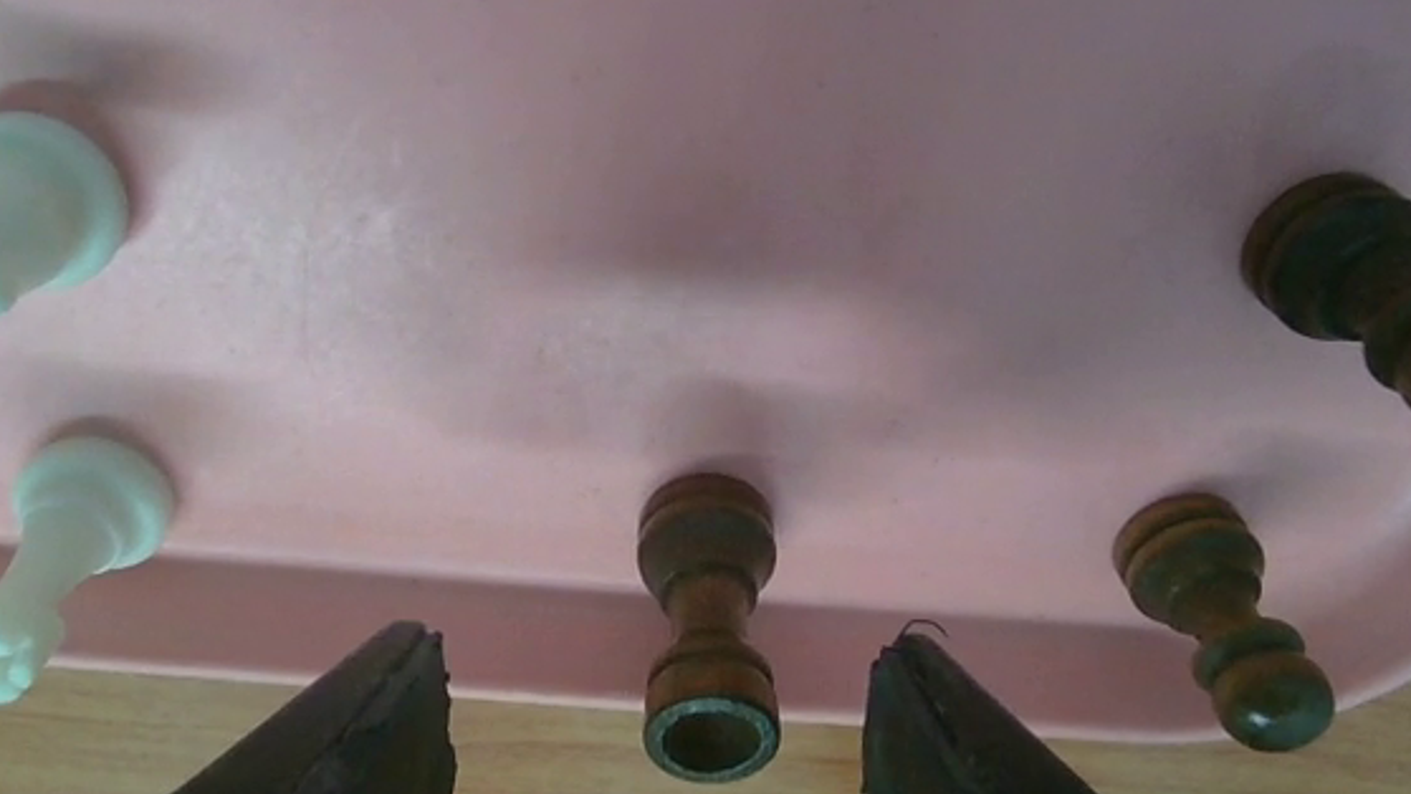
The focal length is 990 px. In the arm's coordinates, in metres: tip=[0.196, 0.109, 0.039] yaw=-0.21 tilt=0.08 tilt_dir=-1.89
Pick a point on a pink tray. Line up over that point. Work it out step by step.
Pink tray: pixel (613, 109)
Spot straight below the gripper: (667, 666)
Gap right in the picture ≈ -0.006 m
Gap up in the picture ≈ 0.048 m
Picture right, in the arm's axes = (cos(yaw), sin(yaw)) = (cos(-0.21), sin(-0.21)) = (0.978, -0.208)
Picture up, in the arm's axes = (-sin(yaw), cos(yaw)) = (0.208, 0.978)
Move = gap right × picture right + gap up × picture up = -0.006 × (0.978, -0.208) + 0.048 × (0.208, 0.978) = (0.004, 0.048) m
Goal = tip + move = (0.196, 0.109) + (0.004, 0.048) = (0.200, 0.157) m
Distance to move = √(0.004² + 0.048²) = 0.048 m
Lined up before moving (within 0.02 m)? 0.048 ≥ 0.02, so no
